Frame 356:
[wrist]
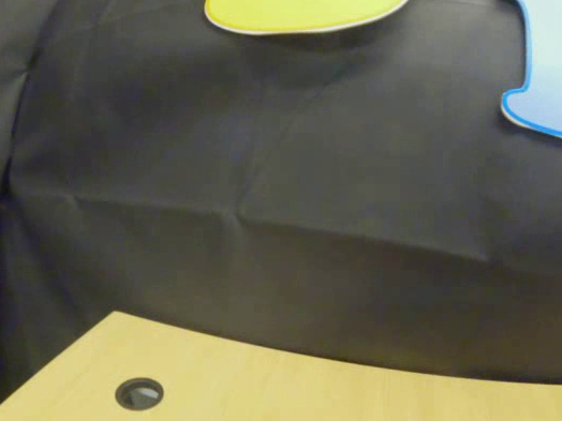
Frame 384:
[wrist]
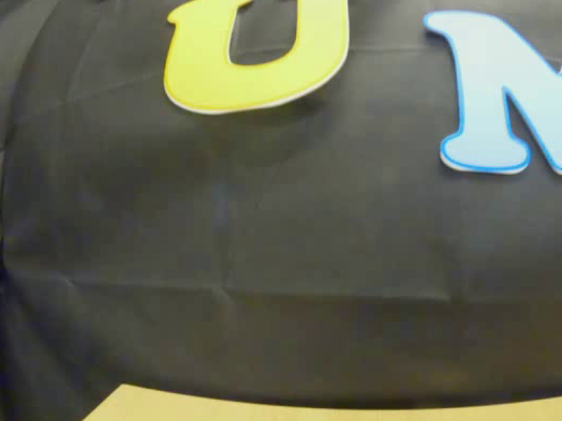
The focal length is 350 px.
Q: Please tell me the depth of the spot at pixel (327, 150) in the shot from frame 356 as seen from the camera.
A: Close to 42.9 cm.
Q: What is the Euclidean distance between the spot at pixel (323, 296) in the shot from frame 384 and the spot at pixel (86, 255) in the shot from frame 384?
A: Around 47.0 cm, point to point.
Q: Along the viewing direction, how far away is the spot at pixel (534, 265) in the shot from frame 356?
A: Roughly 34.1 cm.
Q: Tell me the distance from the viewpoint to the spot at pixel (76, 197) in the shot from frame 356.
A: Estimated at 59.0 cm.
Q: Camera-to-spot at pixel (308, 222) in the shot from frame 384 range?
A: It's about 47.7 cm away.
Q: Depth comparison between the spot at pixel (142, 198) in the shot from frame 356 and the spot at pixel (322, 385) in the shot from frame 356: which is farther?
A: The spot at pixel (142, 198) in the shot from frame 356 is the more distant one.
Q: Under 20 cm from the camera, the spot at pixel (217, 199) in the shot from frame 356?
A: no
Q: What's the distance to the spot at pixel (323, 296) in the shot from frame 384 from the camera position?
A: That's 46.2 cm.
